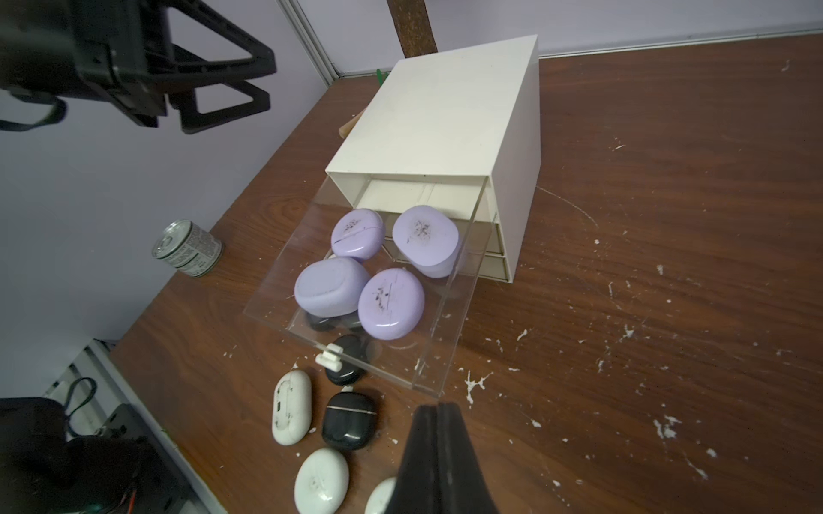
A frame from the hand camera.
The silver can near (187, 247) less wide than 8 in? (yes/no) -> yes
Quick one: depth of the silver can near (187, 247) (inches)? -> ~19.0 in
